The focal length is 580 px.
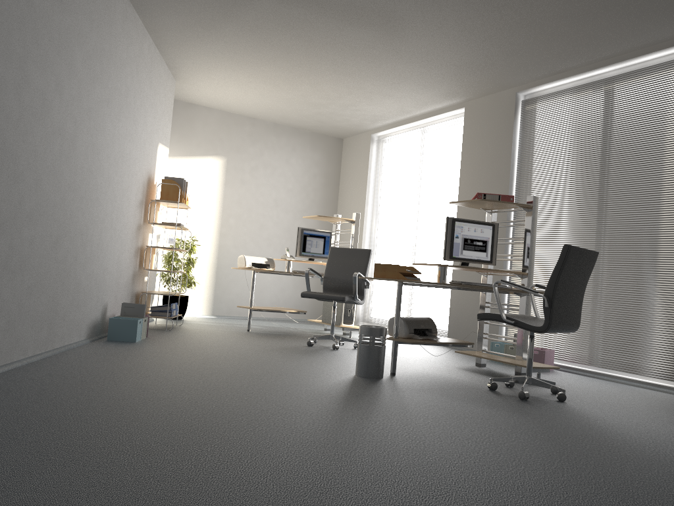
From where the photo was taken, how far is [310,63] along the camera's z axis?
20.7ft

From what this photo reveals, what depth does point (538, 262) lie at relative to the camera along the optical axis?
609cm

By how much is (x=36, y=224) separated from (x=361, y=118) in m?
5.37

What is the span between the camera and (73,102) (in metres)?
4.10

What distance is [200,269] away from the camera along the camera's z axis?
8.30 metres

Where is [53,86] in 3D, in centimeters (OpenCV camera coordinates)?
(-182, -107, 376)

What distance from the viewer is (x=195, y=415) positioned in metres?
2.74

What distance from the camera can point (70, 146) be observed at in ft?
13.5

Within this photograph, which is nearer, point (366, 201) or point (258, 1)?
point (258, 1)

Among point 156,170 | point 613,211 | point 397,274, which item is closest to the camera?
point 397,274

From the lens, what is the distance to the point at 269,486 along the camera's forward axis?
190 cm

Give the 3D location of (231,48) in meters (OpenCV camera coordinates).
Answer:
(-1.10, -2.13, 6.07)

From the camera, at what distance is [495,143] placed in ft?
21.9

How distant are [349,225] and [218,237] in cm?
205

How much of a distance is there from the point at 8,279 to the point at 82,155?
4.34ft

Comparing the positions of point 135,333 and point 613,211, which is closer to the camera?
point 135,333

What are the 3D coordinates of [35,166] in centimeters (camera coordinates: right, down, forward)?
(-186, -53, 360)

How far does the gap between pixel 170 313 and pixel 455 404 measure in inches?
151

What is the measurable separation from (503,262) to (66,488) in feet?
17.7

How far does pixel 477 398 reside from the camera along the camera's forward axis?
3777 millimetres

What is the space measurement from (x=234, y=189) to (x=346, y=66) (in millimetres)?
2968

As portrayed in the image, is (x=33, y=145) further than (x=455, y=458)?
Yes

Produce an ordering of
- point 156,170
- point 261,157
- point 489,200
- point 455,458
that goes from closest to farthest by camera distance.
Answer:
point 455,458 < point 489,200 < point 156,170 < point 261,157
